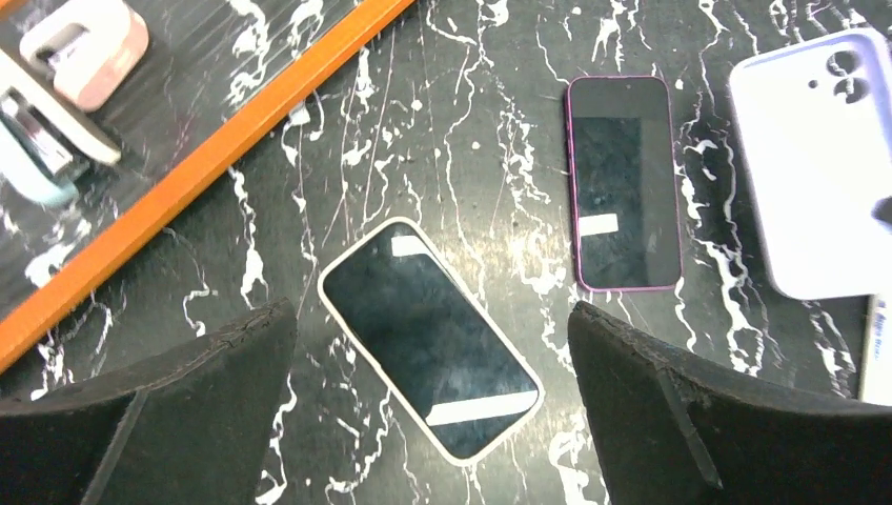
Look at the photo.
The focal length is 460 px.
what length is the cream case ~15.1 cm
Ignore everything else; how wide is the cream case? ~7.0 cm
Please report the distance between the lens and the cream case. ~28.3 cm
